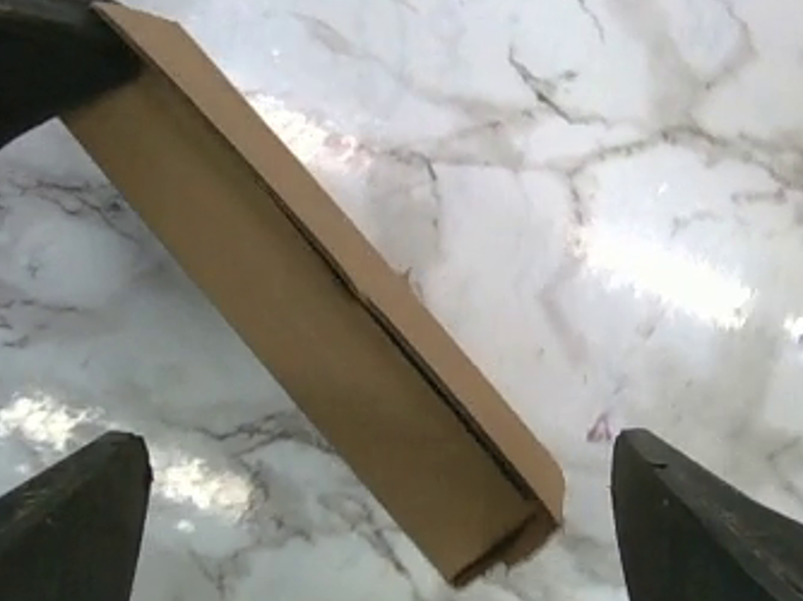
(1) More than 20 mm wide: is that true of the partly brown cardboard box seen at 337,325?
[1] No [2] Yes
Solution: 2
